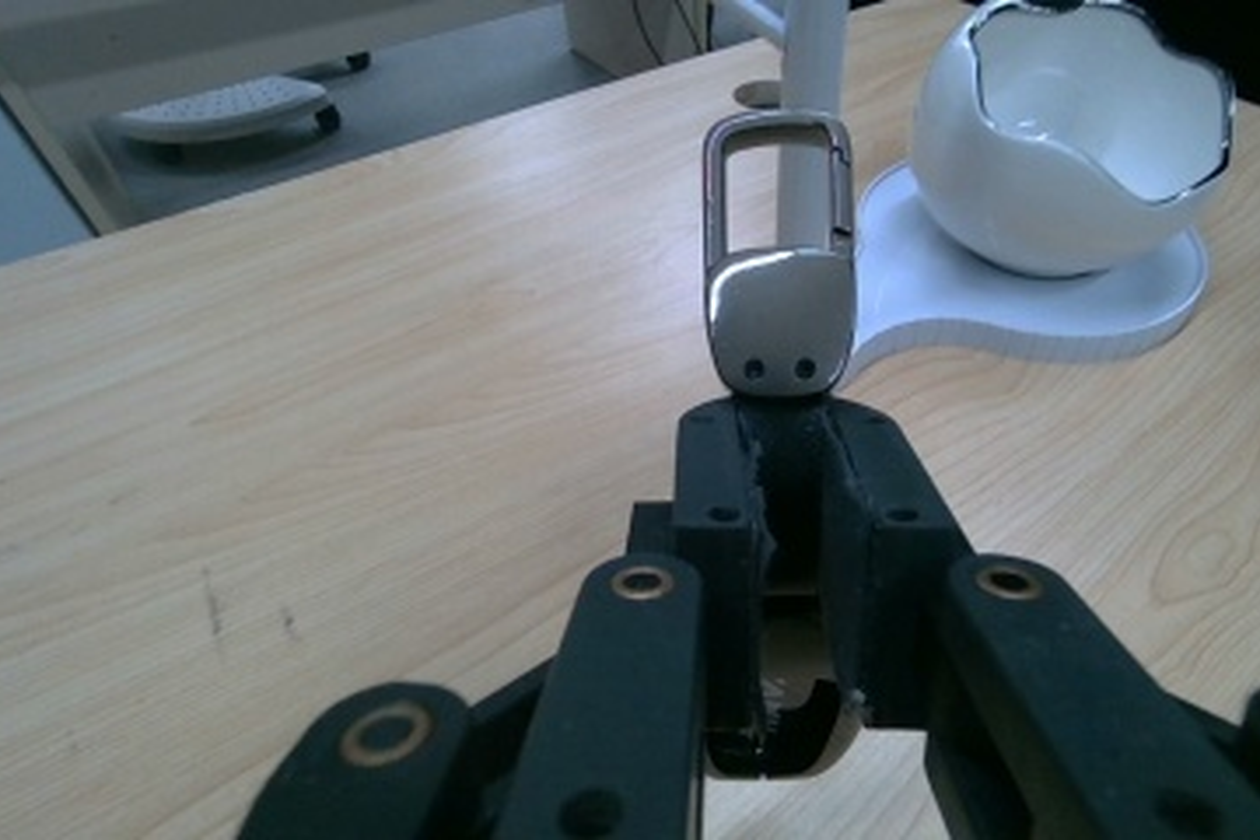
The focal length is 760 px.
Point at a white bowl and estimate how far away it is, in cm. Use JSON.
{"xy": [1072, 117], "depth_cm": 37.5}
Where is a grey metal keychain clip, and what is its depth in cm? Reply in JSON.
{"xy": [778, 288], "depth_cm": 10.6}
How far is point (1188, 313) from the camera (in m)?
0.36
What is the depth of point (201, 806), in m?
0.21
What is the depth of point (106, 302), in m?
0.38
